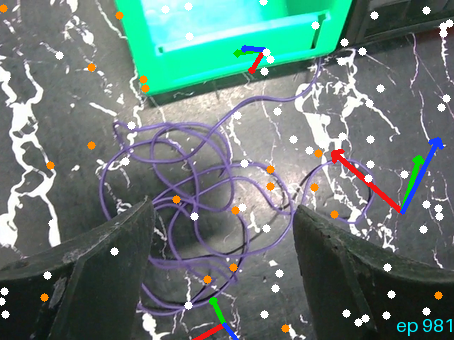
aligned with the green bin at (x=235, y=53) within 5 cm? yes
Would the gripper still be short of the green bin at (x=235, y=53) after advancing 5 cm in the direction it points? yes
